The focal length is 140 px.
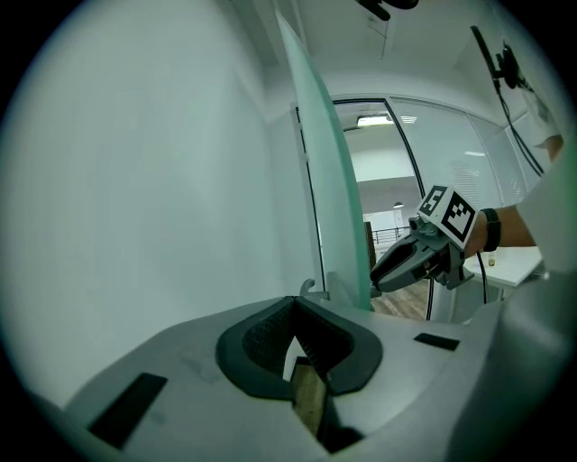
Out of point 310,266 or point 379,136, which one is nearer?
point 310,266

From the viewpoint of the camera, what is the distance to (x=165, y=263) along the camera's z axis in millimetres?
247

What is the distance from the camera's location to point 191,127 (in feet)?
1.077

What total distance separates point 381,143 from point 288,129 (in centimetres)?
277.3

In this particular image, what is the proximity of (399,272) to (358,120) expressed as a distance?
265.6 cm

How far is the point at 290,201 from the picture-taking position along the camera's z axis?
0.977m

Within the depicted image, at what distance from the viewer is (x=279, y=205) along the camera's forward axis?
0.992 m

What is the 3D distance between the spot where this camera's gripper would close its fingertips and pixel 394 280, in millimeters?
166

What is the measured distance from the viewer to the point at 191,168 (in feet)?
1.127

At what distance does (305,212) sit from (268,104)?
3.852ft

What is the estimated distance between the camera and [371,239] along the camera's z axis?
240.4 centimetres

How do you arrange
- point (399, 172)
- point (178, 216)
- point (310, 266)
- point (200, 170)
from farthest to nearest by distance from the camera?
1. point (399, 172)
2. point (310, 266)
3. point (200, 170)
4. point (178, 216)

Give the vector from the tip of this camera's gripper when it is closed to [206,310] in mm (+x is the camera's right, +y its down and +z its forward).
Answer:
(-254, 180, 215)

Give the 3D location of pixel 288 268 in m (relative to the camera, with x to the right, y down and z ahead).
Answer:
(-0.020, 0.271, 0.952)

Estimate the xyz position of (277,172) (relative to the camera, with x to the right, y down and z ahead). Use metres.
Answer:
(-0.105, -0.447, 1.006)

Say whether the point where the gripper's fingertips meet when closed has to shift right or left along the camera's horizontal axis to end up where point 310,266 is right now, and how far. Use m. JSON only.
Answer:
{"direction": "right", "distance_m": 0.129}

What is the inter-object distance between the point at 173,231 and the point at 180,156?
0.719 ft

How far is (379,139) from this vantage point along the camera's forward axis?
8.065 feet

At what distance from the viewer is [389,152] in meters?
2.428

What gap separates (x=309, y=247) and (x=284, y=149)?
0.798m

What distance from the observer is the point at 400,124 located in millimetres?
802

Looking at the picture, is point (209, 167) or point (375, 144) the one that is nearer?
point (209, 167)

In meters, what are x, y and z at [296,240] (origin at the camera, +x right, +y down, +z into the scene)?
(0.038, 0.070, 0.953)

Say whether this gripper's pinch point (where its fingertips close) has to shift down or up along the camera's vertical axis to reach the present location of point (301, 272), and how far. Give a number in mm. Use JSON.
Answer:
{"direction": "down", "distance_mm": 244}

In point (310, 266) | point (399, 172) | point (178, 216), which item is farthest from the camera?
point (399, 172)

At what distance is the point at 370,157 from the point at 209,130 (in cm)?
319.7

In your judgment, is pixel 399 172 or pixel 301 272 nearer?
pixel 301 272
